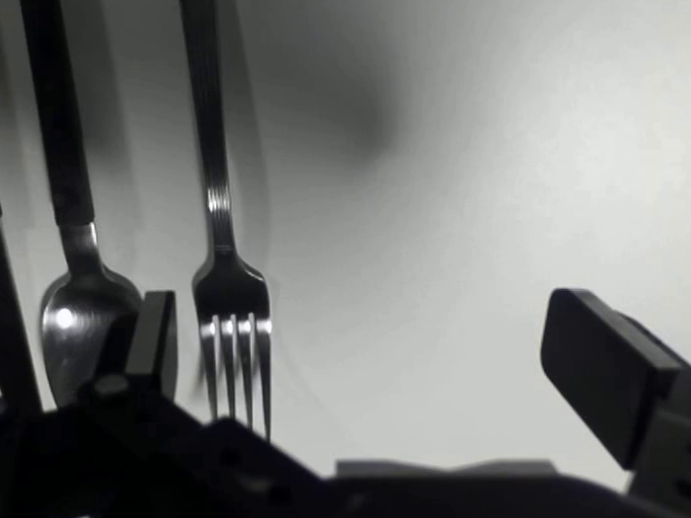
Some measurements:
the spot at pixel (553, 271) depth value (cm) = 25
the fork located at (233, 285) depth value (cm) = 23
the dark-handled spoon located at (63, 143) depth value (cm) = 20
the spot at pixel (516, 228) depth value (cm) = 24
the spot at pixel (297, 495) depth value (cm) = 8
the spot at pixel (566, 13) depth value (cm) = 21
